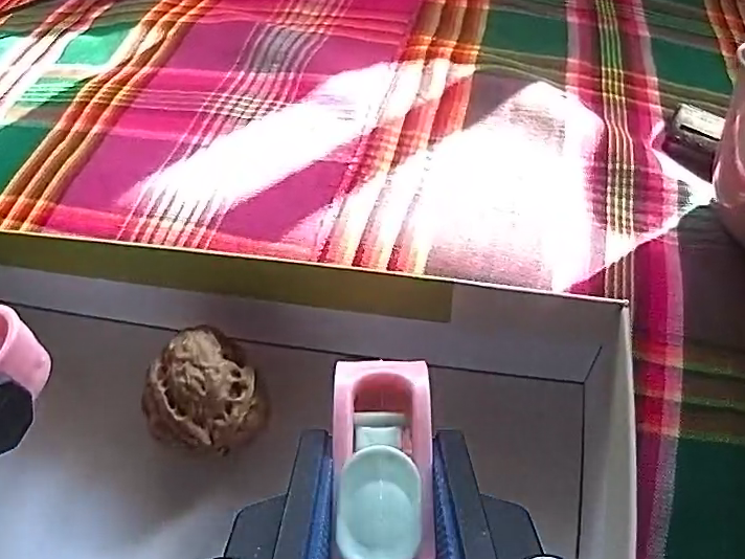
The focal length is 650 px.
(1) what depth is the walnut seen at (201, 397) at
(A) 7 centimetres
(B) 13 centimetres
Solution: (B) 13 centimetres
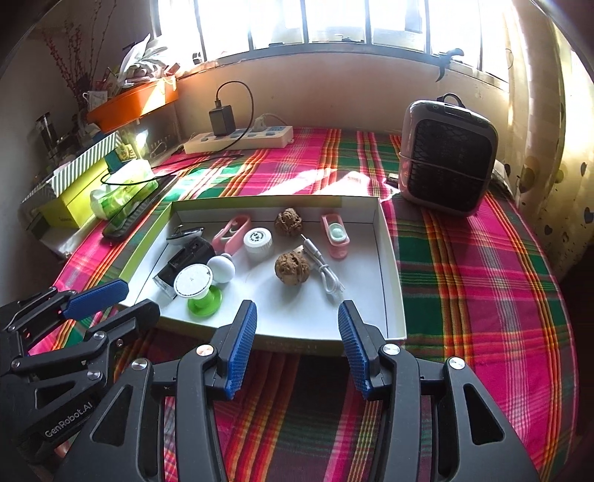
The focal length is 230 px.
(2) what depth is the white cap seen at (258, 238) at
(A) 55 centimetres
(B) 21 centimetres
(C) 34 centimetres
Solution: (B) 21 centimetres
